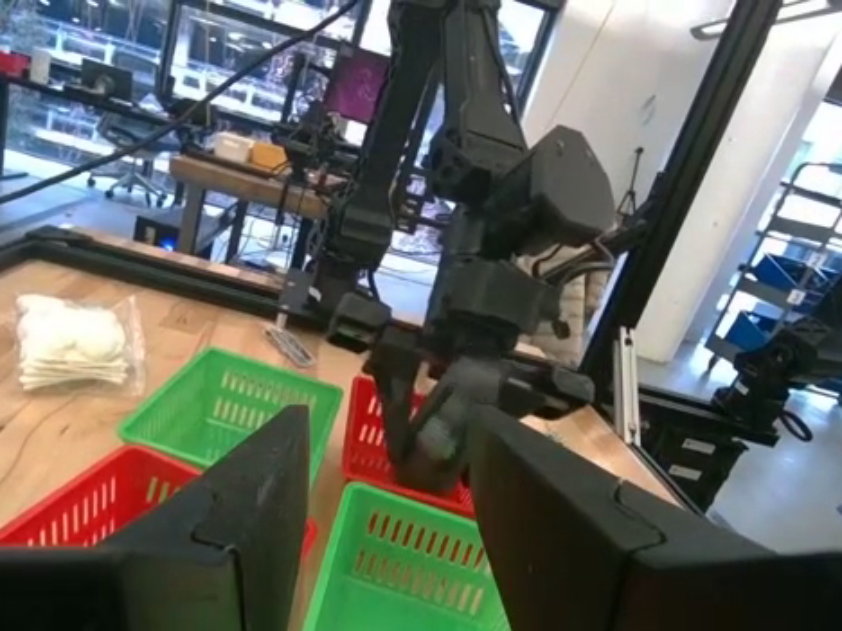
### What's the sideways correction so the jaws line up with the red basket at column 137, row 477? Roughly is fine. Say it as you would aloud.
twelve centimetres left

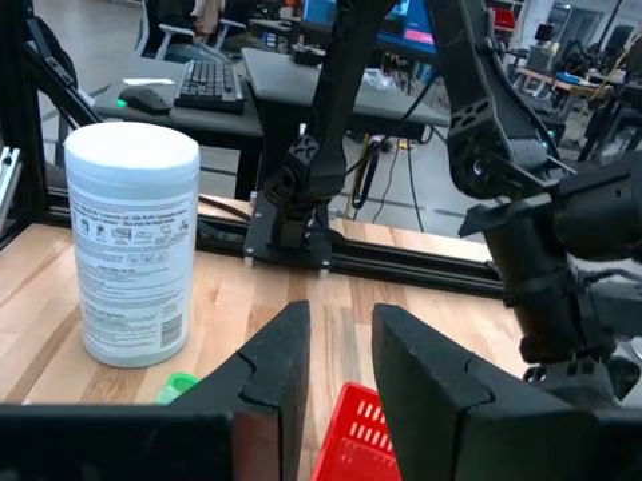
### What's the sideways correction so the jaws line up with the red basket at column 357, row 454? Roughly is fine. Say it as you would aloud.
four centimetres right

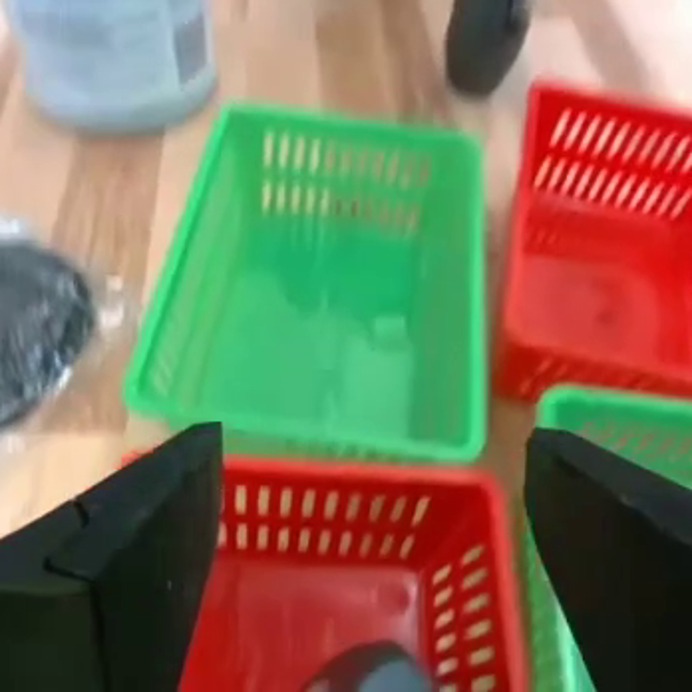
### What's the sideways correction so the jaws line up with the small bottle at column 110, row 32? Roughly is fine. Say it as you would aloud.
eleven centimetres left

